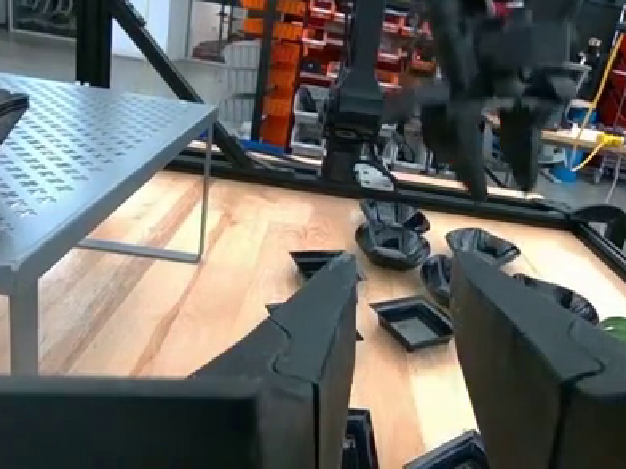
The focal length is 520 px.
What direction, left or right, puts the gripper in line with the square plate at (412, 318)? Going by the photo, right.
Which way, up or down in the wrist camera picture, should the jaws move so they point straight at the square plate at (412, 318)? Needs to go down.
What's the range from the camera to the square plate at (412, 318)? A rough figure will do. It's 468 millimetres away.
